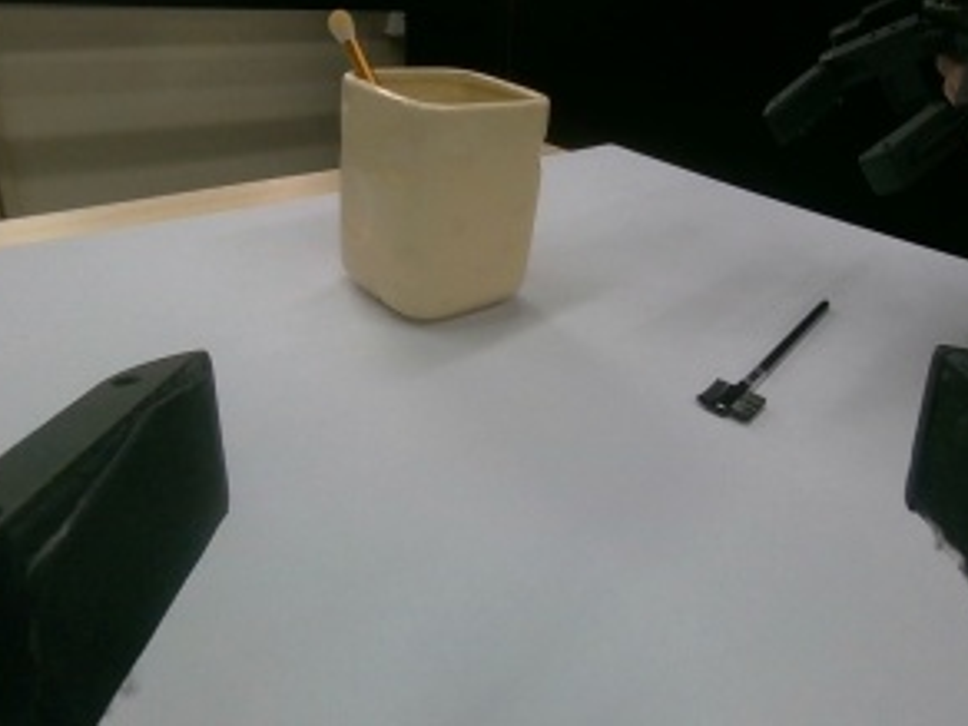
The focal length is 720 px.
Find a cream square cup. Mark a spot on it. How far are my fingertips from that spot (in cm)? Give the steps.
Where the fingertips would meet: pixel (556, 376), depth ≈ 11.4 cm
Cream square cup: pixel (442, 124), depth ≈ 31.1 cm
Ahead = object depth − fingertip depth = 31.1 − 11.4 = 19.7 cm
Right of the fingertips ≈ -3.2 cm
Down from the fingertips ≈ -9.6 cm
Straight-line distance = √(ahead² + right² + down²) = √(19.7² + (-3.2)² + (-9.6)²) = 22.1 cm
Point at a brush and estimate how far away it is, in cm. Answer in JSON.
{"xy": [339, 21], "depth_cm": 34.1}
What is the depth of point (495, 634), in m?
0.209
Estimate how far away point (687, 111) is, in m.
1.154
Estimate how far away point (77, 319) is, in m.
0.333
